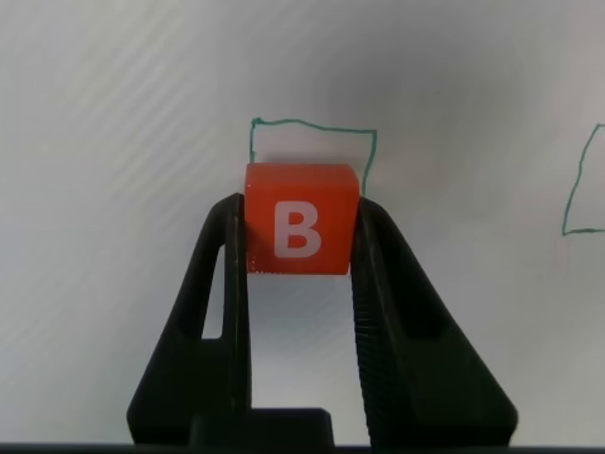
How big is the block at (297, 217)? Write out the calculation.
Real span ≈ 3.0 cm
Opposite edges: (244, 217), (354, 219)
Span in the image = √((354 − 244)² + (219 − 217)²) = 110 px
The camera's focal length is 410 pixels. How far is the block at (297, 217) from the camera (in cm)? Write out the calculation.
Distance from the camera = focal length × real span ÷ span in the image = 410 × 3.0 ÷ 110 = 11.2 cm
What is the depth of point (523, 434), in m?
0.190
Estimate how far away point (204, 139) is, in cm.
13.0
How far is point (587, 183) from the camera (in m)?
0.137
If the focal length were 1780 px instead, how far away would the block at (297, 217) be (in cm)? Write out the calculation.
Distance from the camera = focal length × real span ÷ span in the image = 1780 × 3.0 ÷ 110 = 48.5 cm
